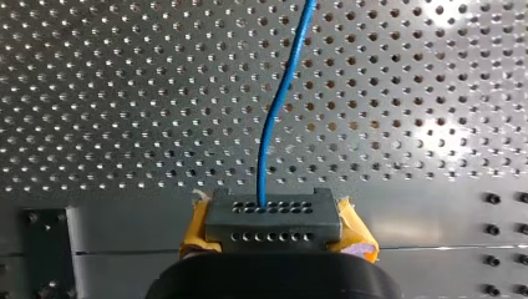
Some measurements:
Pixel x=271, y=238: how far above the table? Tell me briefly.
Its height is 255 millimeters.

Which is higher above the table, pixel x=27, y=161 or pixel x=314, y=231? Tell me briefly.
Pixel x=314, y=231 is higher.

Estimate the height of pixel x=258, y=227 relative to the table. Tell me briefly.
It's 257 millimeters up.

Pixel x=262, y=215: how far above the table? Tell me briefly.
It's 252 millimeters up.

